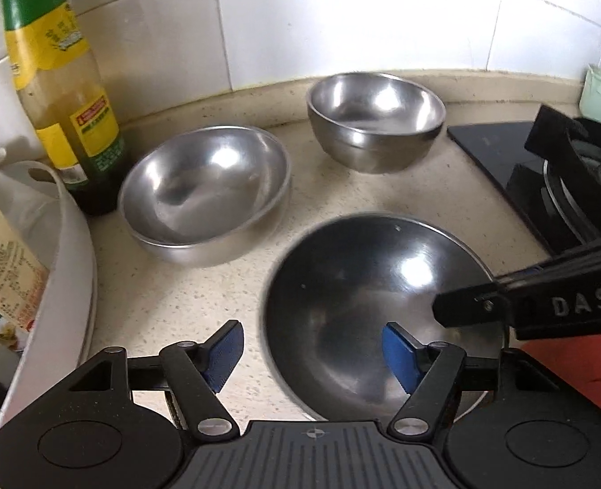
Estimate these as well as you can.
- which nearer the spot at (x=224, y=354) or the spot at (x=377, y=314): The spot at (x=224, y=354).
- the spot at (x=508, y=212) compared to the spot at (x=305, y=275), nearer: The spot at (x=305, y=275).
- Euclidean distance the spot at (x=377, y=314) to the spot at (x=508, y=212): 17.2 cm.
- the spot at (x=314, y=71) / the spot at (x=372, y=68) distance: 6.6 cm.
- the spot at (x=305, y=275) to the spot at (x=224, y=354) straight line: 6.1 cm.
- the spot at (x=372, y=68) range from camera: 32.0 cm.
